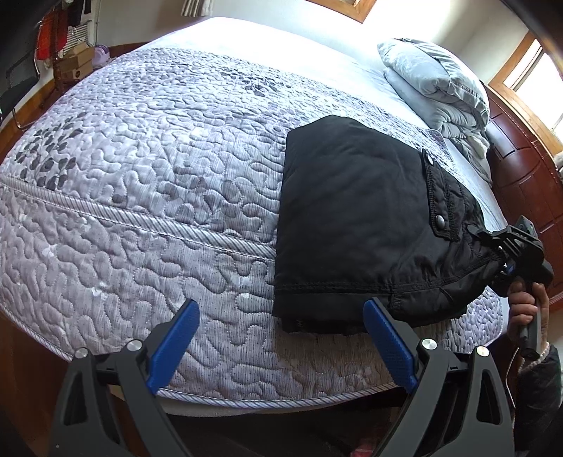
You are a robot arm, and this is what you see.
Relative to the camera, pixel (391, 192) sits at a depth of 18.9cm.
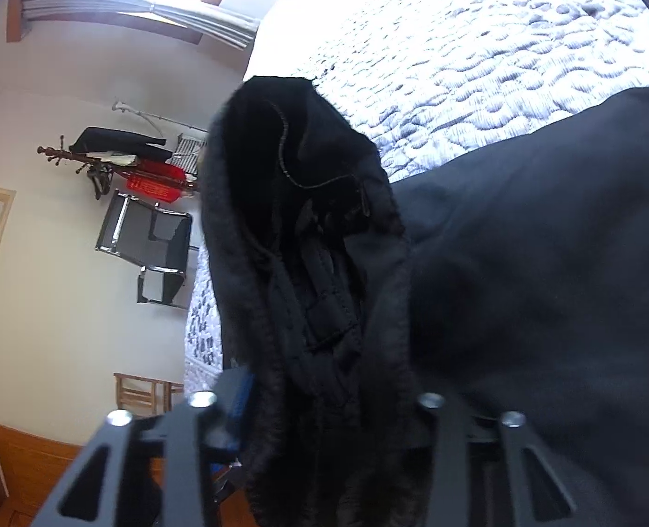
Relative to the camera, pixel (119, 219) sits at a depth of 130.3cm.
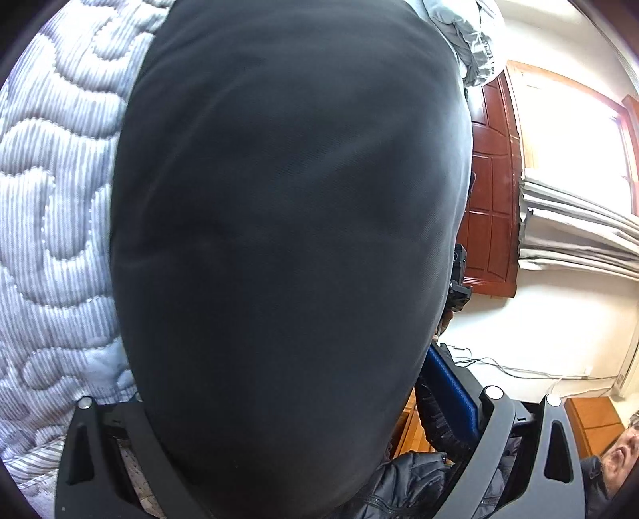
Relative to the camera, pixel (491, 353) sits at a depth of 122.2cm.
